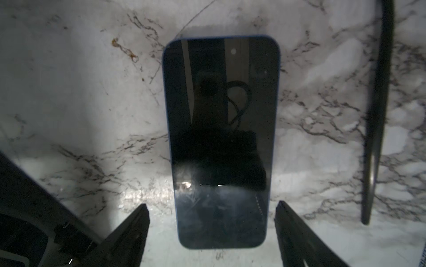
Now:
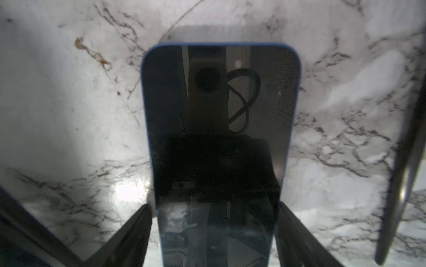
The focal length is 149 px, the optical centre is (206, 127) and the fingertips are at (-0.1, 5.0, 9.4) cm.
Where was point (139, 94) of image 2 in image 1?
[158, 79]
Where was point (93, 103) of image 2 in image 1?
[123, 88]
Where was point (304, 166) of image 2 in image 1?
[291, 135]
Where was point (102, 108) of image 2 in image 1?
[130, 92]
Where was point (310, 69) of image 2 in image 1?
[289, 55]
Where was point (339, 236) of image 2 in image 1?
[327, 199]
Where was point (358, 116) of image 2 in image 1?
[331, 91]
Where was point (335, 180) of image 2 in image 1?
[318, 147]
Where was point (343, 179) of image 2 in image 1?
[325, 145]
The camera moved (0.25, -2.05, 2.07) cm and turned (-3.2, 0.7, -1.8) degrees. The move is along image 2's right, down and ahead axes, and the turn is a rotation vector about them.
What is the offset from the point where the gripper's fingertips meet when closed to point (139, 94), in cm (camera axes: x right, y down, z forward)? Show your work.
In image 1: (158, 79)
Lens distortion: small, but non-square pixels can throw off triangulation
Estimated depth: about 7.7 cm
Right of the camera = (x - centre x) * depth / focal length = (139 - 206) * 7.7 / 149 = -3.5 cm
Down from the camera = (y - centre y) * depth / focal length = (94 - 127) * 7.7 / 149 = -1.7 cm
Offset = (right, down, depth) - fingertips = (-3.5, -1.7, 7.7) - (-0.1, 5.0, 9.4) = (-3.4, -6.7, -1.7) cm
Would closing now pinch that exact spot? no
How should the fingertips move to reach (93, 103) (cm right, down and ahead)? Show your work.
In image 1: (123, 88)
Lens distortion: small
Corrected for the turn = (123, 88) rotated by (3.2, -0.7, 1.8) degrees = (121, 76)
Parallax in x = 121 - 93 = 28 px
Pixels from centre = 121 - 206 = -85 px
Depth = (focal length * move right - pixels from centre * move ahead) / parallax = (149 * 0.25 - (-85) * 2.07) / 28 = (37.25 - (-175.95)) / 28 = 213.2 / 28 = 7.6 cm
Right of the camera = (x - centre x) * depth / focal length = (93 - 206) * 7.6 / 149 = -5.8 cm
Down from the camera = (y - centre y) * depth / focal length = (103 - 127) * 7.6 / 149 = -1.2 cm
Offset = (right, down, depth) - fingertips = (-5.8, -1.2, 7.6) - (-0.1, 5.0, 9.4) = (-5.7, -6.2, -1.8) cm
Would closing now pinch that exact spot? no
